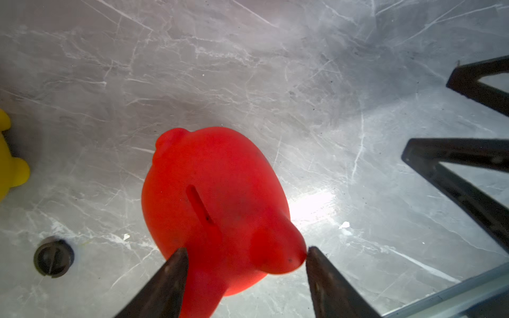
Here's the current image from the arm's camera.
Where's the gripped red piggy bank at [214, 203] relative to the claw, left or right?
left
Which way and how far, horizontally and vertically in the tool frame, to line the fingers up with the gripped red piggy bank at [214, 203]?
19 mm to the left, 22 mm up
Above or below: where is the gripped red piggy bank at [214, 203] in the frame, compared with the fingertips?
above
